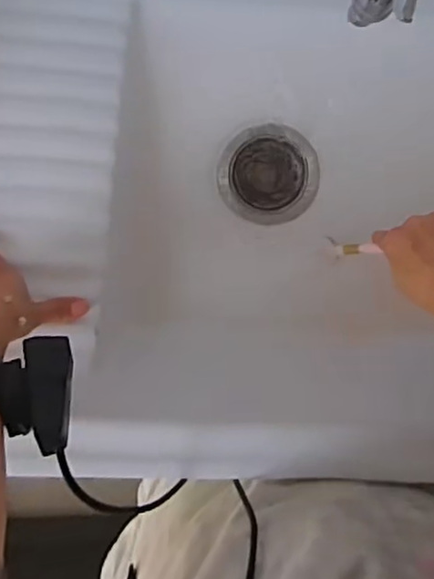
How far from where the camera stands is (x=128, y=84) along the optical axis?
59.6 centimetres

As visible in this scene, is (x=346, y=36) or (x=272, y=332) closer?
(x=346, y=36)

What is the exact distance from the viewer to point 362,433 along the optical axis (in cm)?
60.9

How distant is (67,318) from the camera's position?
567 mm

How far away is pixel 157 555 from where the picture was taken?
581mm

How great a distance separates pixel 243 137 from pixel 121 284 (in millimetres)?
199

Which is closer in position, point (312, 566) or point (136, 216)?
point (312, 566)

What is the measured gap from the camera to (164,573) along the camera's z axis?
1.794 ft

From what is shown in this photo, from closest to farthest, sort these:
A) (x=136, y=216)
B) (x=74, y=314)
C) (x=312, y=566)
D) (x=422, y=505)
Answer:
(x=312, y=566) < (x=422, y=505) < (x=74, y=314) < (x=136, y=216)

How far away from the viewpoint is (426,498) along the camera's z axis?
52.7 cm

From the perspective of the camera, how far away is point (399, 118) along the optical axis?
60.9 cm

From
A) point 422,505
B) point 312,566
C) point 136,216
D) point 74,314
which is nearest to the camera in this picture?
point 312,566

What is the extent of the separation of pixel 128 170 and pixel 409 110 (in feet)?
0.95

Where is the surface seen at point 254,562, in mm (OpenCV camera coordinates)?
(28, 179, 467)

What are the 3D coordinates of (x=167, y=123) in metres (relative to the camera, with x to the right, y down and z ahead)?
(-0.052, -0.176, 0.641)

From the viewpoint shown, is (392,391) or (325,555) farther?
(392,391)

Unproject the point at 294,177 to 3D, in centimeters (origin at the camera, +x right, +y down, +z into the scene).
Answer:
(8.4, -12.3, 66.4)

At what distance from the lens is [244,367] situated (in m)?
0.65

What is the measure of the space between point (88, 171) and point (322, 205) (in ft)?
0.81

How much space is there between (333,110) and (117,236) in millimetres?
255

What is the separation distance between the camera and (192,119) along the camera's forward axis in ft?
2.12

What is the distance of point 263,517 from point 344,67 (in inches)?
16.28

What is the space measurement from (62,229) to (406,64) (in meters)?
0.37
